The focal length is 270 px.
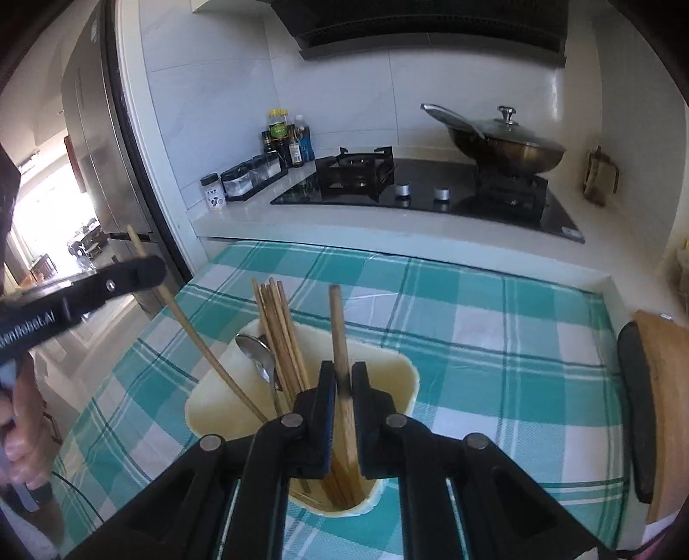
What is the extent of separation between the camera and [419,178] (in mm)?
627

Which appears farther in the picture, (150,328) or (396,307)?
(150,328)

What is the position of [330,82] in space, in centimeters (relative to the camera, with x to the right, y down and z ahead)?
(-3.5, -79.3, 73.7)

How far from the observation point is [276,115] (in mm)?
808

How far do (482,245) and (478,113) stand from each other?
2.007 feet

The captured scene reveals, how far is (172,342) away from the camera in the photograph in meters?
0.402

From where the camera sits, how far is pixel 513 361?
0.286 metres

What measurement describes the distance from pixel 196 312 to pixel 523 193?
0.748m

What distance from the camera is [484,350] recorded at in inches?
12.14

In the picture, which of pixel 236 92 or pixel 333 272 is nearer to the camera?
pixel 333 272

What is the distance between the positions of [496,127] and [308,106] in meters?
0.727

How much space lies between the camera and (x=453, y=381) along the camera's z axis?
0.287 metres

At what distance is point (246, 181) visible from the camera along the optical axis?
2.324 feet

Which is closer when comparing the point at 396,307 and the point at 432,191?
the point at 396,307

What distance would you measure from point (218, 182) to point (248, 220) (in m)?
0.194

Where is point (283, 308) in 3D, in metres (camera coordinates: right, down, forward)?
(-0.050, 0.009, 0.231)

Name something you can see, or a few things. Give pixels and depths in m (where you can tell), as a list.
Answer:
- wooden cutting board (667, 387)
- metal spoon (259, 353): 0.220 m
- upright chopstick (206, 353)
- cream utensil holder (402, 366): 0.186 m
- lidded wok (504, 138): 0.375 m

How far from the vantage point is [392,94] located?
699mm
